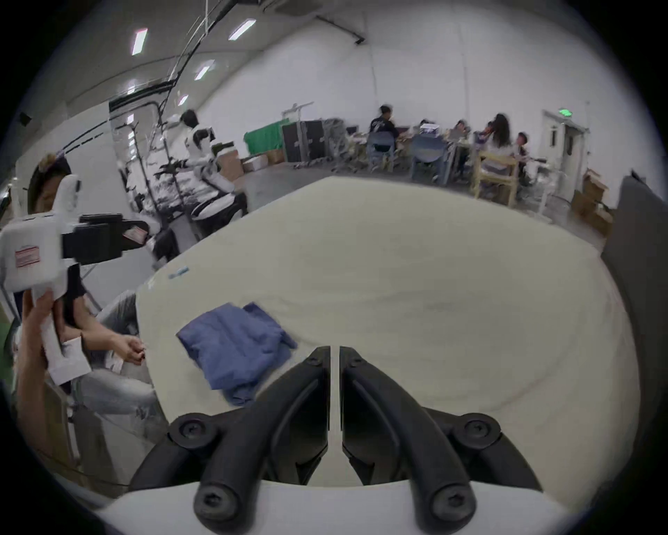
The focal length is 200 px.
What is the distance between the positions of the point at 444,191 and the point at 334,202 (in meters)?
0.652

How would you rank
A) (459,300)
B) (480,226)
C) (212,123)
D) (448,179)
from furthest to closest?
(212,123) → (448,179) → (480,226) → (459,300)

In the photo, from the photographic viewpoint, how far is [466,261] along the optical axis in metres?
0.493

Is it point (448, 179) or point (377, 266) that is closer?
point (377, 266)

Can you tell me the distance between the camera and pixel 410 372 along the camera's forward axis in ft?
0.960

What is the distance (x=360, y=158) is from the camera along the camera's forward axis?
371.2cm

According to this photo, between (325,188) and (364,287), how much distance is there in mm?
923

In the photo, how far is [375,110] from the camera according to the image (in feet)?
14.611

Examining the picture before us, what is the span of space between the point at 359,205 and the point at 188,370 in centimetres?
88.3

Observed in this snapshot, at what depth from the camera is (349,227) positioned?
0.722 meters

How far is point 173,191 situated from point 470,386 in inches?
186.72

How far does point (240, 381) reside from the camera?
10.63 inches

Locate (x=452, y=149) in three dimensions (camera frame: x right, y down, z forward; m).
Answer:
(1.814, -1.804, 2.328)

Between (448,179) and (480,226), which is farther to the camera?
(448,179)

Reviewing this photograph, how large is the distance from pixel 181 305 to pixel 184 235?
118.75 inches

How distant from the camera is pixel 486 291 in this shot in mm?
397

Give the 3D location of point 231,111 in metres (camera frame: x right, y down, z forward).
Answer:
(-3.832, -5.840, 5.246)

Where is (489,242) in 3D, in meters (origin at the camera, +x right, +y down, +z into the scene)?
(0.546, -0.089, 0.552)

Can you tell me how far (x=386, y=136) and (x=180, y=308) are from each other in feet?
10.809

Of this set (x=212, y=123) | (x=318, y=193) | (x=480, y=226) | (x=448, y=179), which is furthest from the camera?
(x=212, y=123)

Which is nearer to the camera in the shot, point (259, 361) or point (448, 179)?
point (259, 361)

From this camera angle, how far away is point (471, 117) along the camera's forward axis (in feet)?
10.202

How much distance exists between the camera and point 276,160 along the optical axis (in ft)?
21.554
